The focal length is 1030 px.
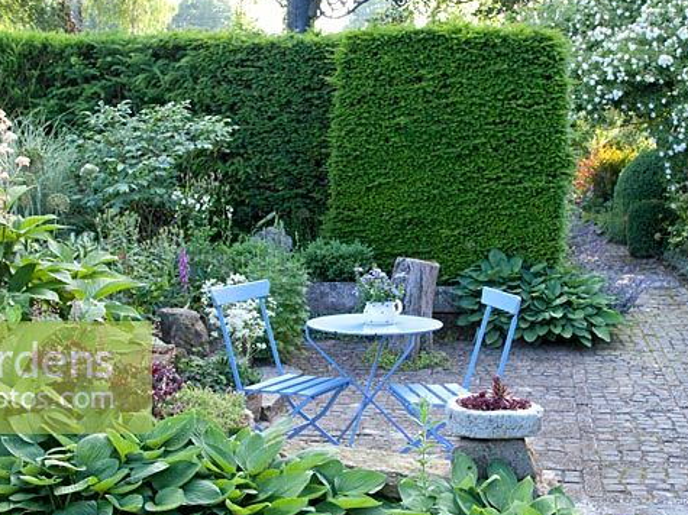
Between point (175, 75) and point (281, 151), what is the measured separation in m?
1.34

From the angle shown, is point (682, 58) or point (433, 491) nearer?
point (433, 491)

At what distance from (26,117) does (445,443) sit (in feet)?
21.1

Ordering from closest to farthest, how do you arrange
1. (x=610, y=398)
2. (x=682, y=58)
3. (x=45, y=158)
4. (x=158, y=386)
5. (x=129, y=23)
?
(x=158, y=386) < (x=610, y=398) < (x=45, y=158) < (x=682, y=58) < (x=129, y=23)

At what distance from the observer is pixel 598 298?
30.2 feet

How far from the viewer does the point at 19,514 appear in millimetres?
3585

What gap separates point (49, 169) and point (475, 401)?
5849 mm

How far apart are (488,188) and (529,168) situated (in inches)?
16.4

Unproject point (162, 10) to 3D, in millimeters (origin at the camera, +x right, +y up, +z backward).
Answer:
(-4883, 6666, -28343)

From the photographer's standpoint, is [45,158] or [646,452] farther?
[45,158]

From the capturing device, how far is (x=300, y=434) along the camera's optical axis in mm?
6190

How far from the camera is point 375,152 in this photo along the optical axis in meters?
9.73

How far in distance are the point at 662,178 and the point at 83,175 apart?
8.61 m

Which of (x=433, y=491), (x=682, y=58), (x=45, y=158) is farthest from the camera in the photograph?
(x=682, y=58)

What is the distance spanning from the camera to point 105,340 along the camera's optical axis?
447 cm

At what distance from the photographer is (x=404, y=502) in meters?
3.89

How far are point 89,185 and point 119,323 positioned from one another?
4.55m

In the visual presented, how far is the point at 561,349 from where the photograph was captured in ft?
29.6

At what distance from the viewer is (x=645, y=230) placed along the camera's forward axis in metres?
14.6

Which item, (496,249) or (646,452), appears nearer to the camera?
(646,452)

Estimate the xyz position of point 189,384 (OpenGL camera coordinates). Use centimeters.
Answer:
(-88, -72, -587)

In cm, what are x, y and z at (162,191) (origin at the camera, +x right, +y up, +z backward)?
(-158, 57, -909)

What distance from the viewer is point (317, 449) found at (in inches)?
172
